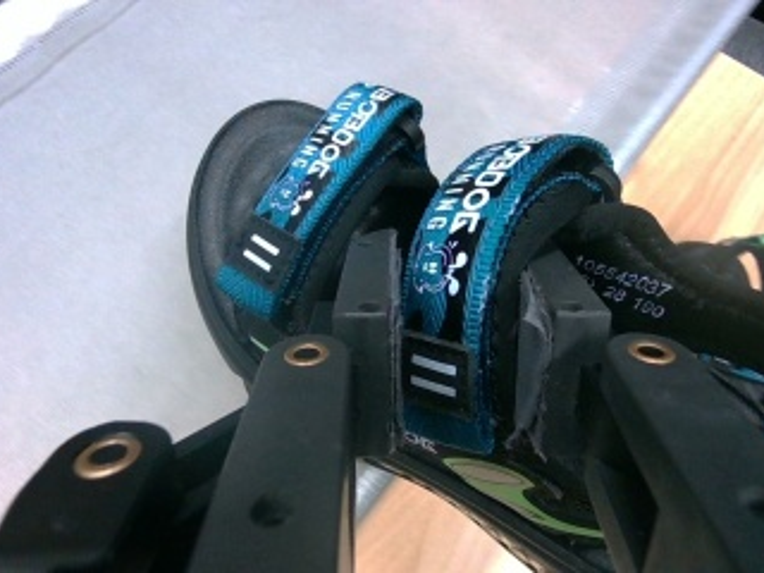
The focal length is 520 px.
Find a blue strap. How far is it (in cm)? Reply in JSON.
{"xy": [366, 130], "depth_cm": 12.7}
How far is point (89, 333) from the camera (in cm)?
19.6
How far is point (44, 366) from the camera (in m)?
0.192
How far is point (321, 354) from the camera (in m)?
0.078
